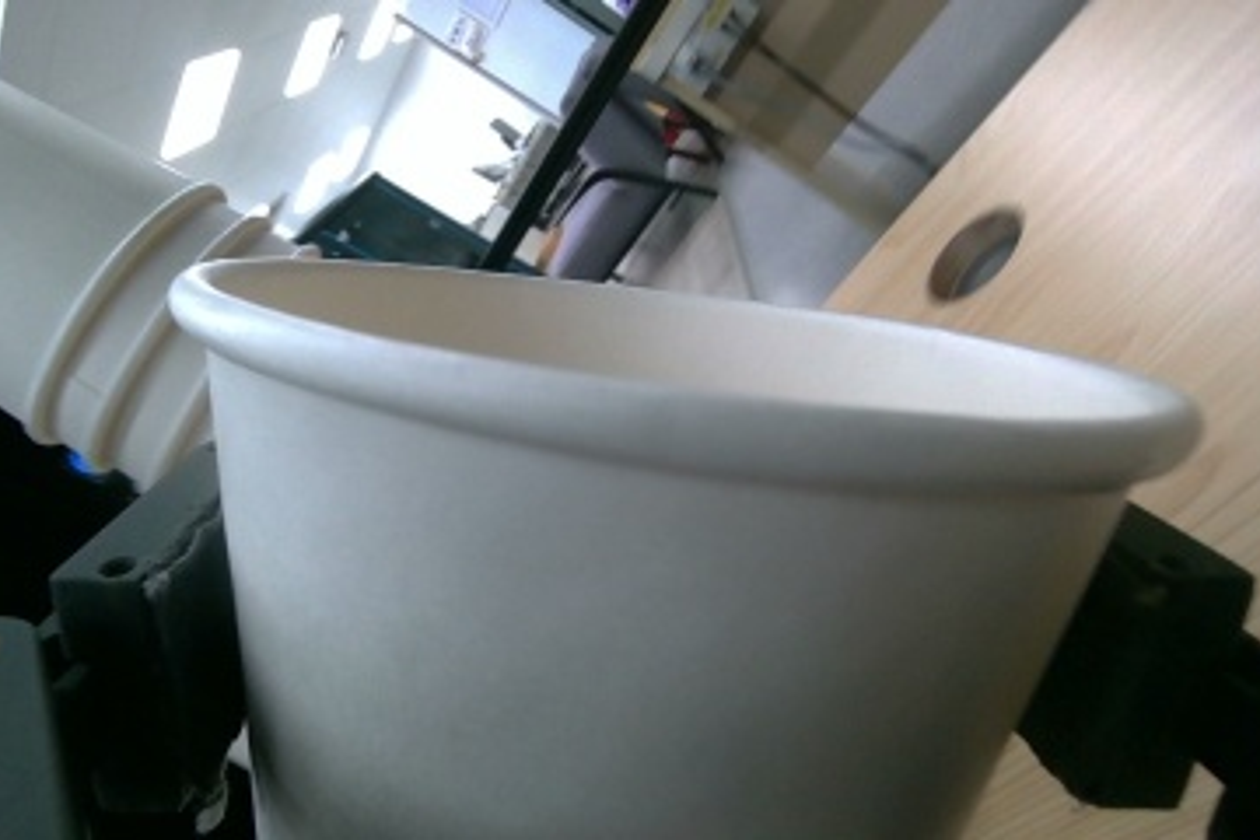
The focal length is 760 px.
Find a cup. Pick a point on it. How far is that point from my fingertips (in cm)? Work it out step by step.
Where the fingertips would meet: pixel (600, 464), depth ≈ 11.2 cm
Cup: pixel (642, 579), depth ≈ 4.6 cm
Ahead = object depth - fingertip depth = 4.6 - 11.2 = -6.6 cm
Right of the fingertips ≈ -0.3 cm
Down from the fingertips ≈ 0.3 cm
Total distance = √(ahead² + right² + down²) = √((-6.6)² + (-0.3)² + 0.3²) = 6.6 cm
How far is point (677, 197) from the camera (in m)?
3.794
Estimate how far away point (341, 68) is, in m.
4.026
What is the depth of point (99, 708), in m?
0.064
